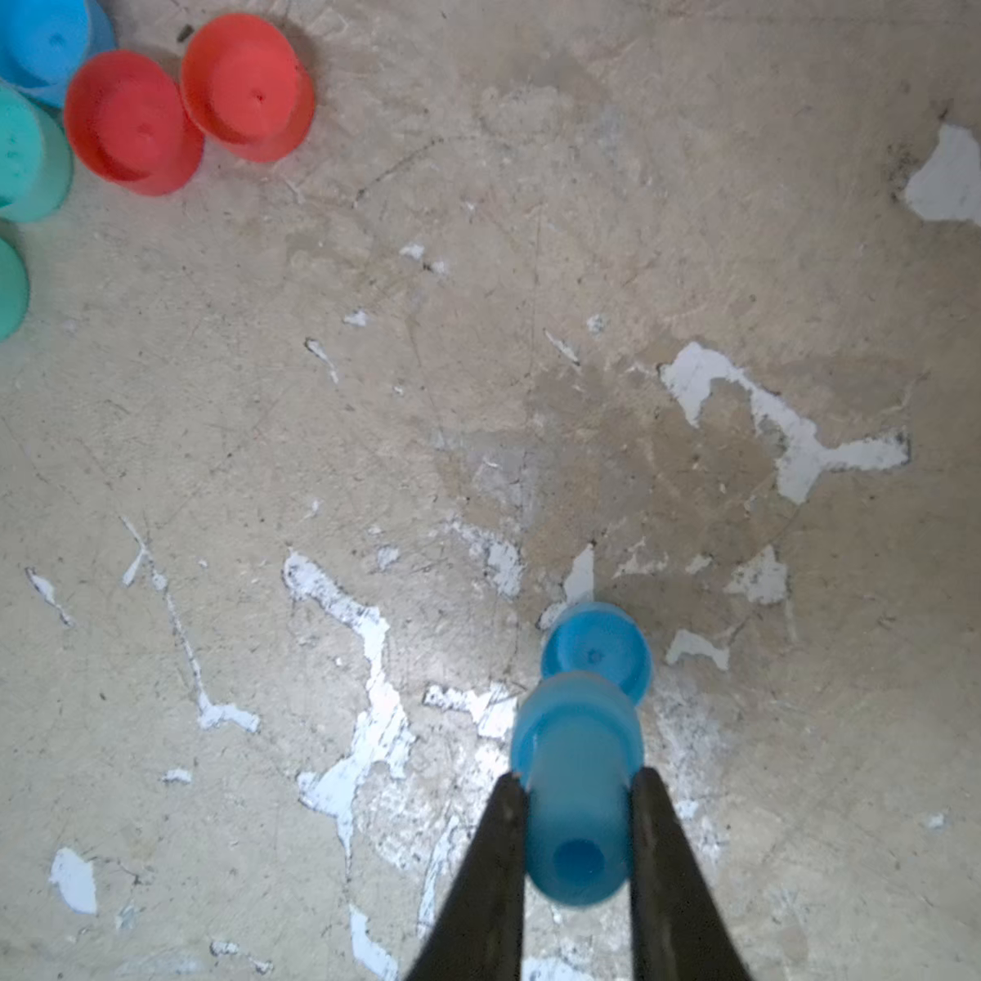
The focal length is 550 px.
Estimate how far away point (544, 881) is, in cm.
8.1
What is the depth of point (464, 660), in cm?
13.9
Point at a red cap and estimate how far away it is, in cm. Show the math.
Pixel: (135, 137)
Edge pixels: (76, 154), (180, 99)
Apparent span = √((180 - 76)² + (154 - 99)²) = 118 px
Real span ≈ 2.6 cm
Distance from the camera = focal length × real span / apparent span = 550 × 2.6 / 118 = 12.1 cm
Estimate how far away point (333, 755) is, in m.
0.14
